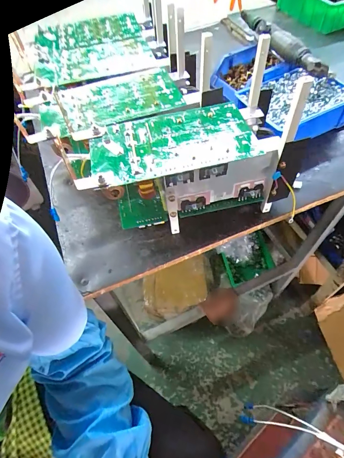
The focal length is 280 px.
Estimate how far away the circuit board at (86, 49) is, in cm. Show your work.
Endpoints: (33, 72), (150, 48)
Physical size ≈ 23.6 cm
Size in the image = √((150 − 33)² + (72 − 48)²) = 119 px
Distance from the camera = focal length × physical size ÷ size in the image = 280 × 23.6 ÷ 119 = 55.5 cm
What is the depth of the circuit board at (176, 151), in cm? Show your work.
Endpoints: (74, 181), (279, 138)
Physical size ≈ 28.9 cm
Size in the image = √((279 − 74)² + (181 − 138)²) = 209 px
Distance from the camera = focal length × physical size ÷ size in the image = 280 × 28.9 ÷ 209 = 38.7 cm
